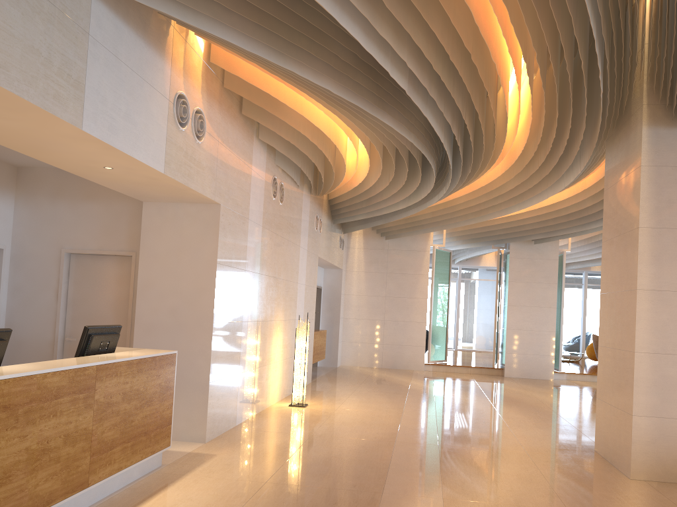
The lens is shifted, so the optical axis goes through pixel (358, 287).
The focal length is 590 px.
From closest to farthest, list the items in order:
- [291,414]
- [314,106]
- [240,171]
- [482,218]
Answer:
1. [240,171]
2. [314,106]
3. [291,414]
4. [482,218]

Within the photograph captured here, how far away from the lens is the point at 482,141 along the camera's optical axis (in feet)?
27.7

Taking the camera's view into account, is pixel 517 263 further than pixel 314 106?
Yes

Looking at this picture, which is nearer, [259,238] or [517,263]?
[259,238]

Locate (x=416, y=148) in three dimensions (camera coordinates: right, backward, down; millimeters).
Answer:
(762, -7786, -1850)

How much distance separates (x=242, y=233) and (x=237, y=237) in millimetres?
224

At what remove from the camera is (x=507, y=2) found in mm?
4558

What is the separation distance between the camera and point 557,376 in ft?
50.6

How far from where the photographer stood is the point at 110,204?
678 cm

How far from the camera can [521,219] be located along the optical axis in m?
13.9

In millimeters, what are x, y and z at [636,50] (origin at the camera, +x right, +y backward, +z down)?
(2629, -5554, -2247)

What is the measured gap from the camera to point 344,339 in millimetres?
16103

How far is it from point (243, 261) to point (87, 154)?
295 centimetres

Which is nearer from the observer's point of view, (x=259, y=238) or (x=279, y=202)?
(x=259, y=238)

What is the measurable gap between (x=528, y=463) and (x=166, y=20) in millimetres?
5486

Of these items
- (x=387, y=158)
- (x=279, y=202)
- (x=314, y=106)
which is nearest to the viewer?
(x=314, y=106)

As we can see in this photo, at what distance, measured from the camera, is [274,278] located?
8800 mm

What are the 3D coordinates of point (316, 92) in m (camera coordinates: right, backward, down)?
(-0.44, -6.07, -2.02)

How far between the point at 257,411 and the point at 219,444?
6.36ft

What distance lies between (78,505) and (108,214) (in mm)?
3701

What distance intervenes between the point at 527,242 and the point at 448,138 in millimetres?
8820

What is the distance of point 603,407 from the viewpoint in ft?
22.1

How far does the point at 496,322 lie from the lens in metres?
15.7
